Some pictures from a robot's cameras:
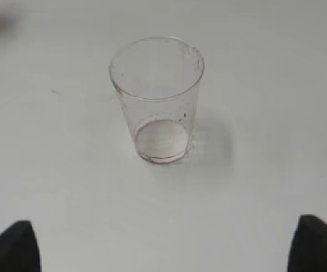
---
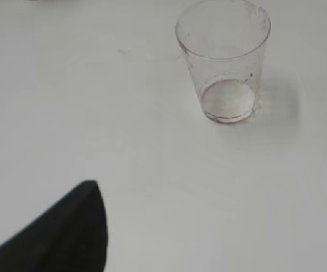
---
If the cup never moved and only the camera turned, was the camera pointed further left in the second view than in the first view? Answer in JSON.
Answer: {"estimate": "yes"}
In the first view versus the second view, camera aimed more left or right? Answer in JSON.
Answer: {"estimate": "right"}
